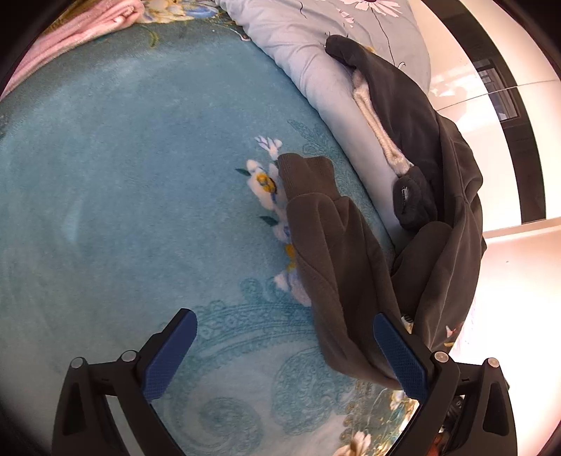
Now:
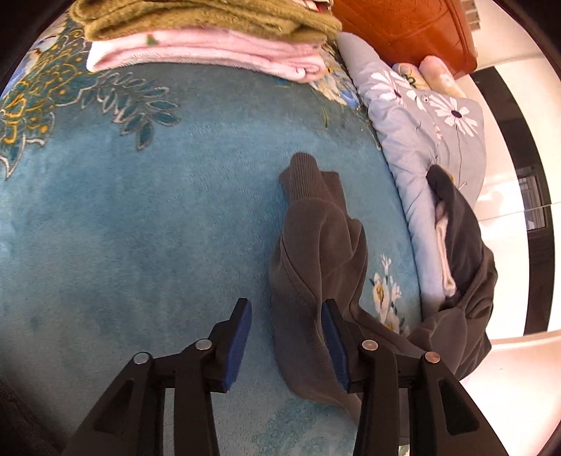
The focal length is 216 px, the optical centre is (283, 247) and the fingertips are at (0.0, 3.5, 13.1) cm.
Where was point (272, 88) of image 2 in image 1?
[88, 50]
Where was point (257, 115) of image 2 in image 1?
[65, 81]
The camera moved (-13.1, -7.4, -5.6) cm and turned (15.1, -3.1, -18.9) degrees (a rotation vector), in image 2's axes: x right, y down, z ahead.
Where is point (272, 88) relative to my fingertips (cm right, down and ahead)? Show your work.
Match in image 1: (88, 50)
Lens distortion: too large to triangulate
Depth by eye ~ 21.6 cm
Right of the camera ~ -1.4 cm
Down from the camera ~ -19.8 cm
Offset = (right, down, depth) - fingertips = (-1.4, -19.8, 21.6) - (0.0, 3.5, 13.1) = (-1.4, -23.3, 8.5) cm
Between the fingers? no
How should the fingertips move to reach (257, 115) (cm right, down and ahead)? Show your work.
Match in image 1: (65, 81)
Lens distortion: too large to triangulate
Depth by eye ~ 19.4 cm
Right of the camera ~ -2.7 cm
Down from the camera ~ -13.7 cm
Offset = (right, down, depth) - fingertips = (-2.7, -13.7, 19.4) - (0.0, 3.5, 13.1) = (-2.7, -17.2, 6.3) cm
Between the fingers? no
